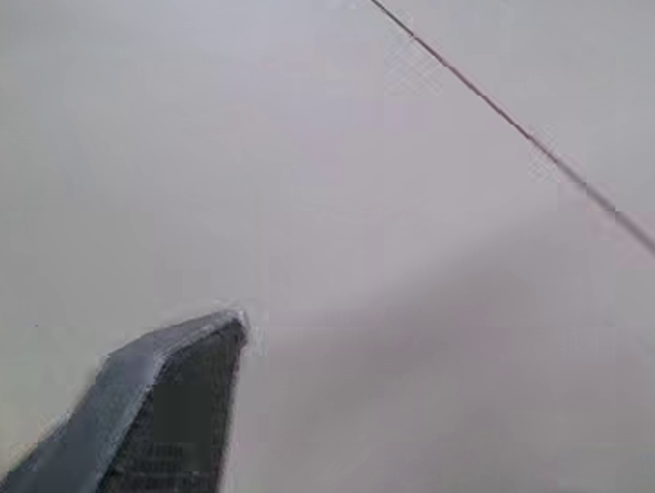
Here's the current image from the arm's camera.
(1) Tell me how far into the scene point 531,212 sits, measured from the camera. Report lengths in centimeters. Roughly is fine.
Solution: 19cm
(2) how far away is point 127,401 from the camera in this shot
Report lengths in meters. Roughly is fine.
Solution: 0.07m
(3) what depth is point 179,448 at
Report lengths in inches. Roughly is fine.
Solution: 3in
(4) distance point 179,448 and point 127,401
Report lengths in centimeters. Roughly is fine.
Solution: 1cm
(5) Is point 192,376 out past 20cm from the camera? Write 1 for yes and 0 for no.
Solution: 0
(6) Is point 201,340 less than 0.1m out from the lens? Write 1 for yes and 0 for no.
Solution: 1
